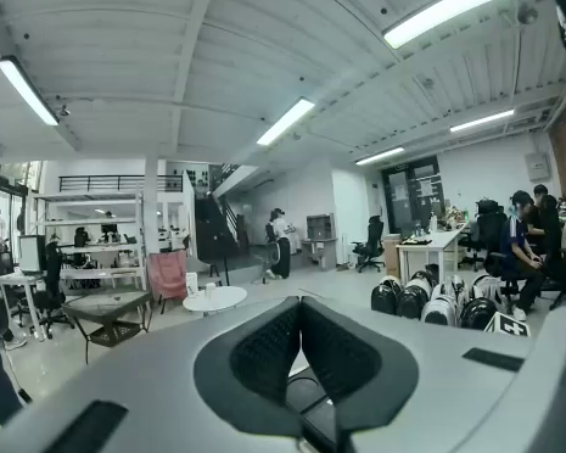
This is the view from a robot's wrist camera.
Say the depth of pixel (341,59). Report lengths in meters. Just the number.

1.453

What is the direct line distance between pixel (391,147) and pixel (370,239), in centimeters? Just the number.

209.4

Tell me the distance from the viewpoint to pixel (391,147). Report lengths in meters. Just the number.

3.448

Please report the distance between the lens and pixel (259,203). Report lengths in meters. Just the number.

6.236

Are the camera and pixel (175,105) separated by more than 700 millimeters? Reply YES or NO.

YES.

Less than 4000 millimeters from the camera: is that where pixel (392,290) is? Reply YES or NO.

YES.

